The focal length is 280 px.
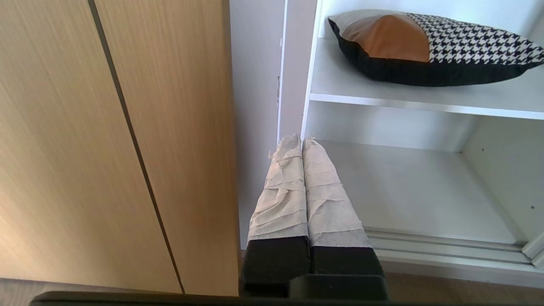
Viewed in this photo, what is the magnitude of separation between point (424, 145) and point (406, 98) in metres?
0.716

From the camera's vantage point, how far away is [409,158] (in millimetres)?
1195

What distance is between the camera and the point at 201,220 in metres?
0.533

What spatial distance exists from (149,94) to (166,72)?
4.5cm

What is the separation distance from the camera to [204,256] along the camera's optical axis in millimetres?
620

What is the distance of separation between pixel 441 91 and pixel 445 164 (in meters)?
0.628

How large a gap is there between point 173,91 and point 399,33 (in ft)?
1.813

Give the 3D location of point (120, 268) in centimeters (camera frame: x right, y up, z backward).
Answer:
(-36.9, -27.2, -66.6)

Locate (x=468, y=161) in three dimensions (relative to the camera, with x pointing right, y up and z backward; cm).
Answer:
(84.8, -2.2, -118.1)

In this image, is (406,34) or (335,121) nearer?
(406,34)

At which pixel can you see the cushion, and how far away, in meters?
(424,46), 0.632 meters

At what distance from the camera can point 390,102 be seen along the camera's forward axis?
2.088ft

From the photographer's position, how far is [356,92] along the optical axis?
2.151 feet

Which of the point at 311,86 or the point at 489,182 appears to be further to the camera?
the point at 489,182

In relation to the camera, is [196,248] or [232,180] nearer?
[232,180]

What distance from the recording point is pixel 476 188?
3.489 feet

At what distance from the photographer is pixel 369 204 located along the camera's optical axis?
98.3 cm

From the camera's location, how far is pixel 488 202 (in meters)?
1.007
